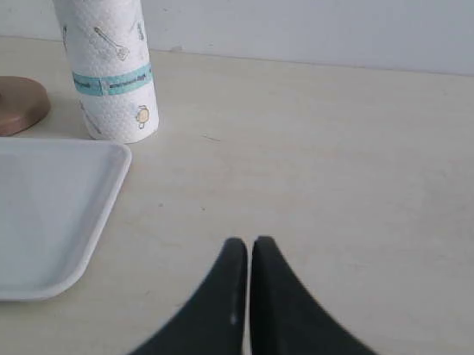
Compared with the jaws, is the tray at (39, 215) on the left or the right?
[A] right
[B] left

B

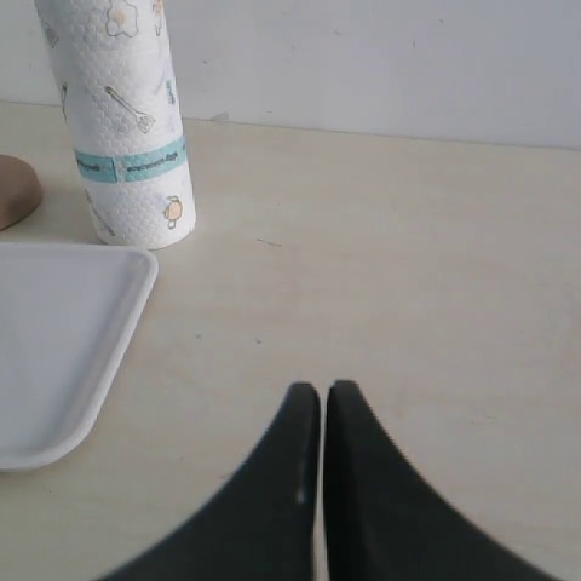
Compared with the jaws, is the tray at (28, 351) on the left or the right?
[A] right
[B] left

B

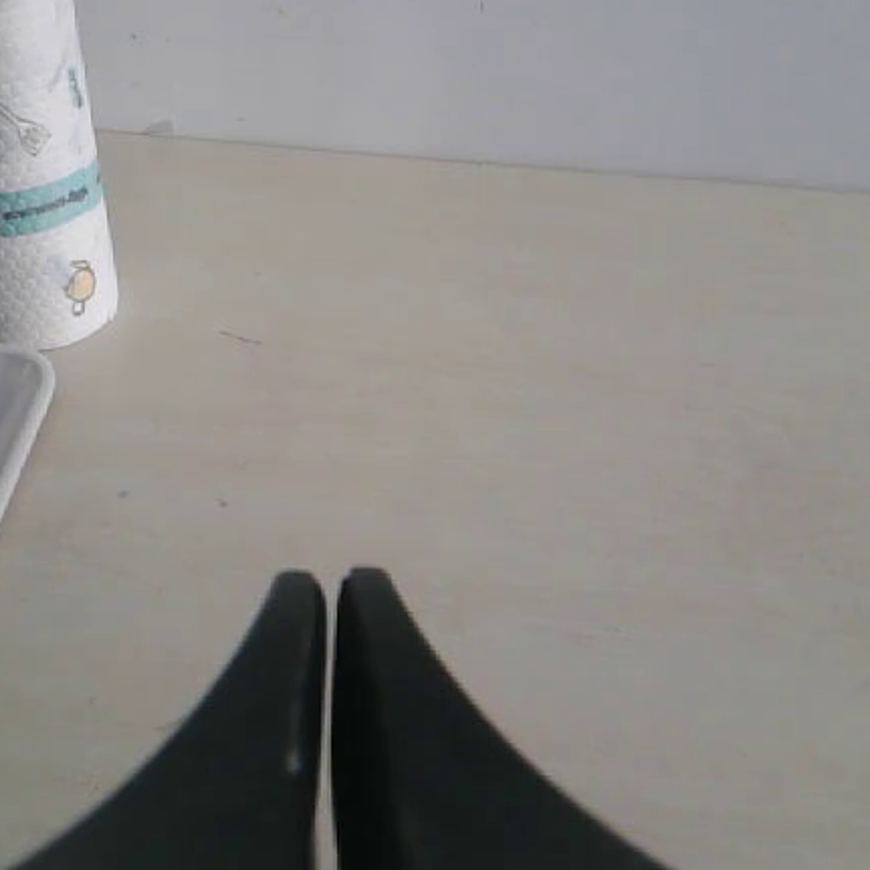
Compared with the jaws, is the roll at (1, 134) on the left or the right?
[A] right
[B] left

B

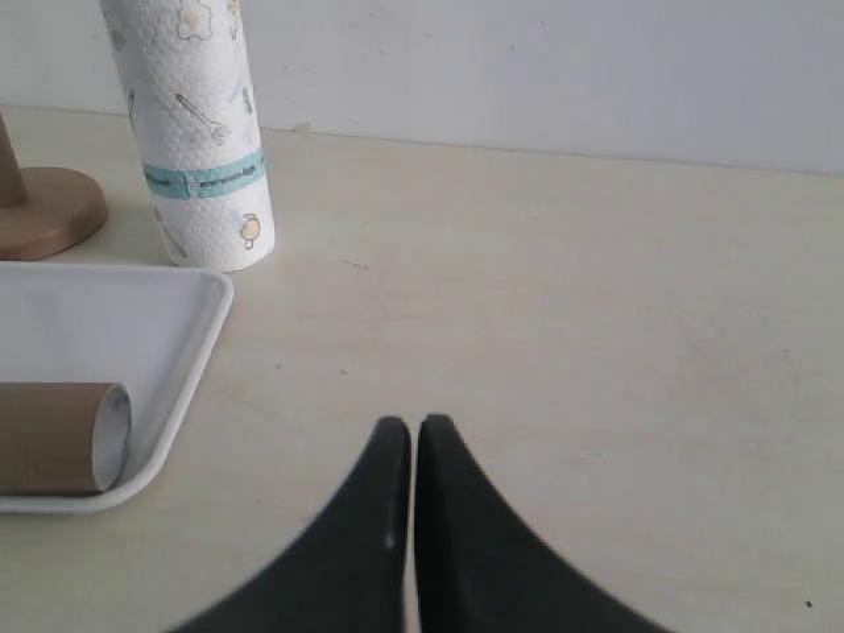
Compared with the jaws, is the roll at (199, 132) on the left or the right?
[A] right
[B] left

B

